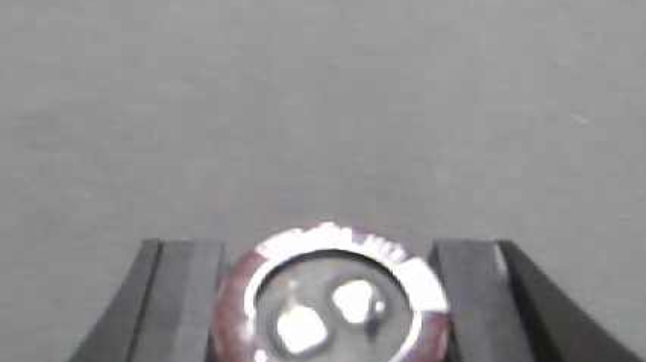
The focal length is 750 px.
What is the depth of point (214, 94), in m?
0.453
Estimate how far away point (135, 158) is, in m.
0.416
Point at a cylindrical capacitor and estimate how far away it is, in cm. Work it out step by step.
Position in the image: (332, 320)
Edge pixels: (216, 351), (445, 351)
Apparent size = 445 - 216 = 229 px
True size ≈ 2.7 cm
Depth = focal length * true size / apparent size = 750 * 2.7 / 229 = 8.8 cm
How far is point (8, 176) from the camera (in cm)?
40.3
